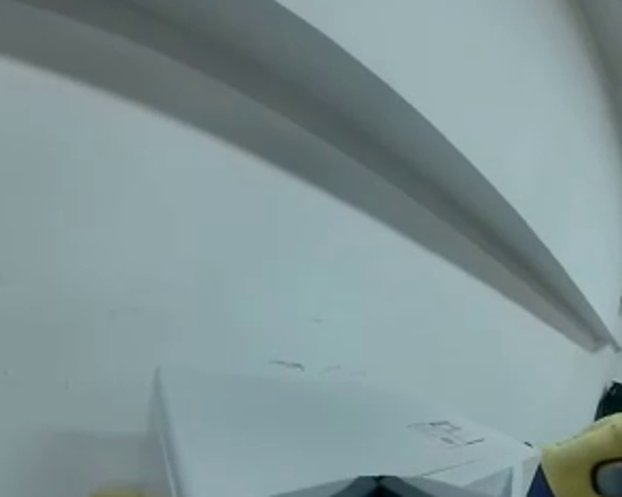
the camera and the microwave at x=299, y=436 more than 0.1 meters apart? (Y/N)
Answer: Y
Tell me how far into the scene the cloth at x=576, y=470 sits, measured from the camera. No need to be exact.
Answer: 12 centimeters
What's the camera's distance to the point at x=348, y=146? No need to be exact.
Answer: 67 centimeters
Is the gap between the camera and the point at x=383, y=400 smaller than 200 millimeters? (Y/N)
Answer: N
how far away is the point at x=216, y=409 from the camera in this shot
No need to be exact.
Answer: 28 centimeters
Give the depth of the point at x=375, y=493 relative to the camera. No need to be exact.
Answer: 8 centimeters
